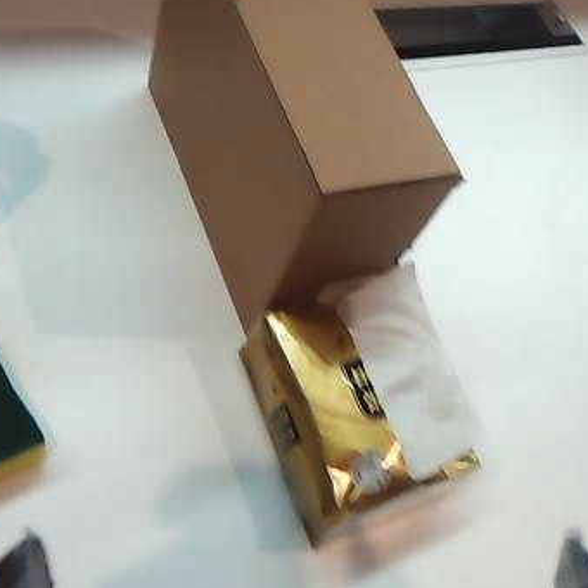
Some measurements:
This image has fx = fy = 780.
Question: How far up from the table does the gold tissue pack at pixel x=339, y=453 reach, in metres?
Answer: 0.066 meters

